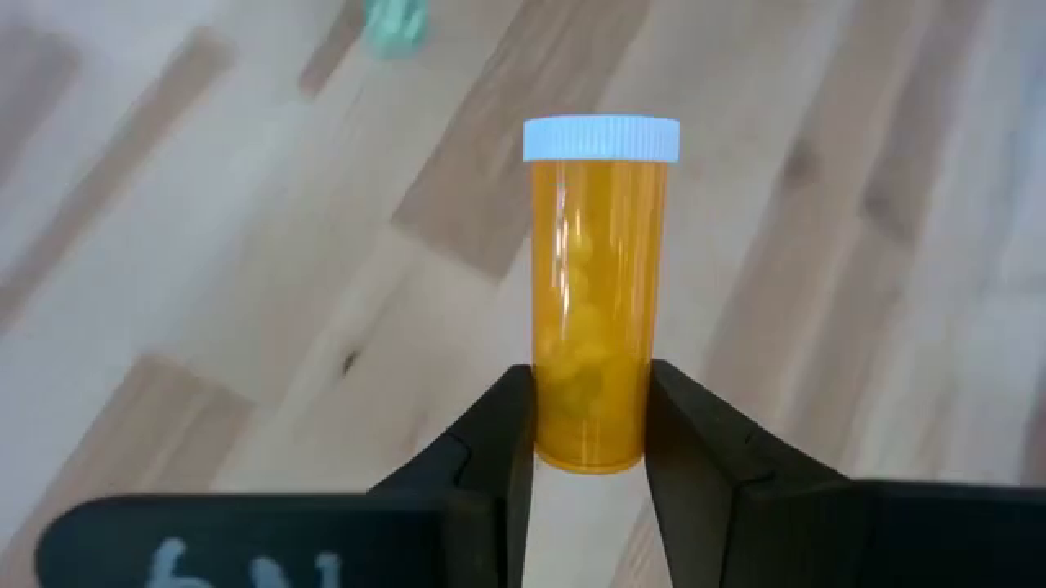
- 0.4 inches of clearance, enough for the orange bottle at (x=600, y=157)?
- No.
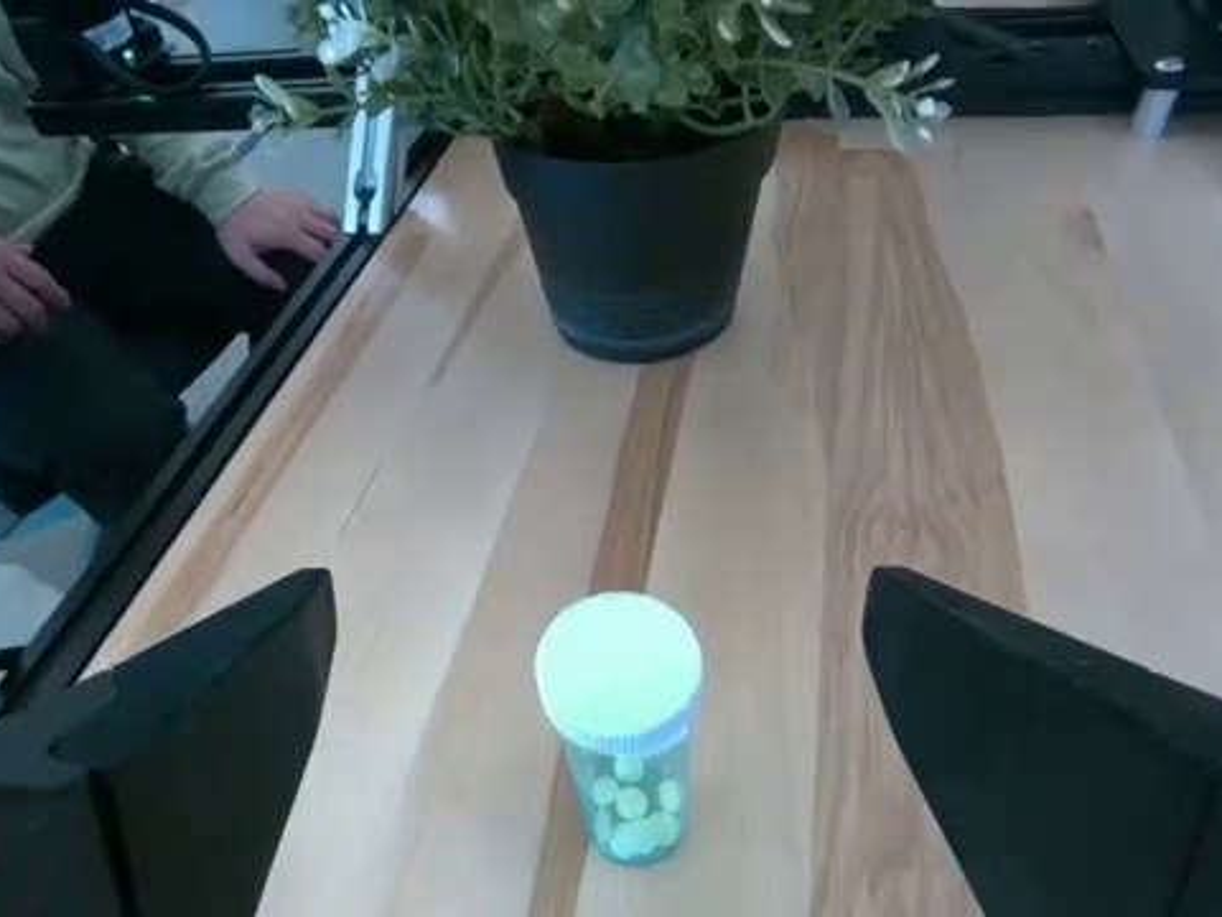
- 2 inches of clearance, enough for the white cap at (x=622, y=658)?
- Yes.
